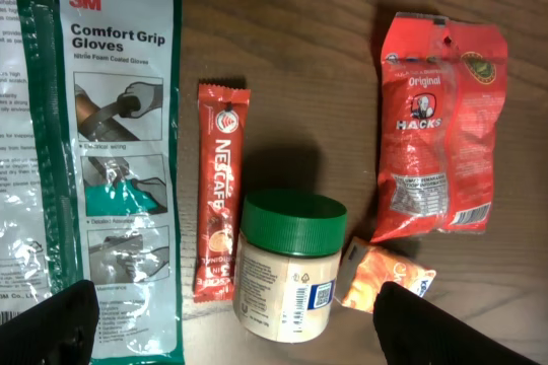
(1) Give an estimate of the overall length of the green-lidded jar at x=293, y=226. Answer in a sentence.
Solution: It measures roughly 9.5 centimetres.
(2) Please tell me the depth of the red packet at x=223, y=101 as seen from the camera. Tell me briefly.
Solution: Depth: 21.0 centimetres.
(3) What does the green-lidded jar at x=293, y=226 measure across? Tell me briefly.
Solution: About 6.0 centimetres across.
